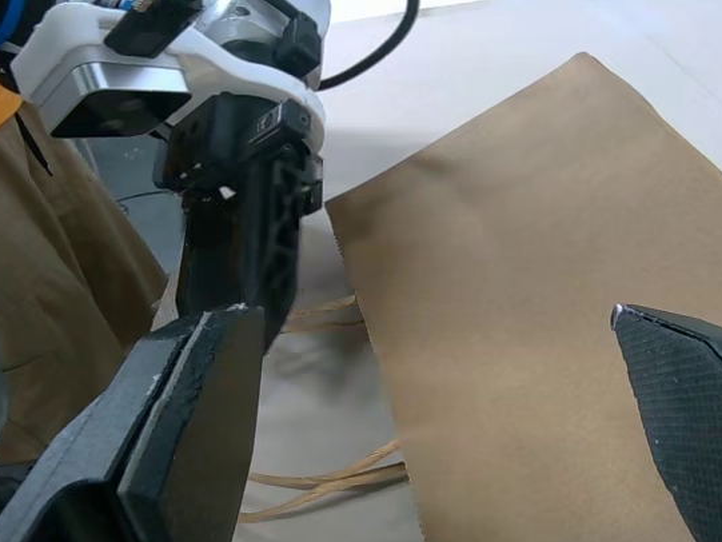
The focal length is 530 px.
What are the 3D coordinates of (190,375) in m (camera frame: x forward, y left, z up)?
(0.069, 0.022, -0.014)

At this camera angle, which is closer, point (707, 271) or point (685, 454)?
point (685, 454)

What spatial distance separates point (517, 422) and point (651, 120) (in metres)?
0.120

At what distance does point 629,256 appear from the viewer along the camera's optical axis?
0.159 metres

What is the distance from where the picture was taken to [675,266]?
5.83 inches

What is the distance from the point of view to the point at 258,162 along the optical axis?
20.1 cm

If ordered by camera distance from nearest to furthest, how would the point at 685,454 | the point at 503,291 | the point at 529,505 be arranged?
the point at 685,454 → the point at 529,505 → the point at 503,291

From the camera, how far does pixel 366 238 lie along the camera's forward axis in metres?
0.227

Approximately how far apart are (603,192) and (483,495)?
10.9 cm

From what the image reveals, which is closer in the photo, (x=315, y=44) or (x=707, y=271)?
(x=707, y=271)

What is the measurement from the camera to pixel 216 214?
0.214 meters

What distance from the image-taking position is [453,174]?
0.733 feet

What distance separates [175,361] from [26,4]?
0.269 metres

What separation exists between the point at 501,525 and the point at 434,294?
0.279 ft

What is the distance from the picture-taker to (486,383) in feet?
0.516

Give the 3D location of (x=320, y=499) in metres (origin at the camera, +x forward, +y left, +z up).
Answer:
(0.179, 0.013, -0.077)

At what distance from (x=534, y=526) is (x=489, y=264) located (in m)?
0.091

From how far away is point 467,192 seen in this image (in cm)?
21.4

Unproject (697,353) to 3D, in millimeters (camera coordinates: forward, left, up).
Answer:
(74, -49, -12)

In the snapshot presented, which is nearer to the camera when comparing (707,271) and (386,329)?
(707,271)

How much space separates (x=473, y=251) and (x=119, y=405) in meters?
0.152

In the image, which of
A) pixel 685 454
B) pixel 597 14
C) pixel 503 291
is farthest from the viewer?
pixel 597 14

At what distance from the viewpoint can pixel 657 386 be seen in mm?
87
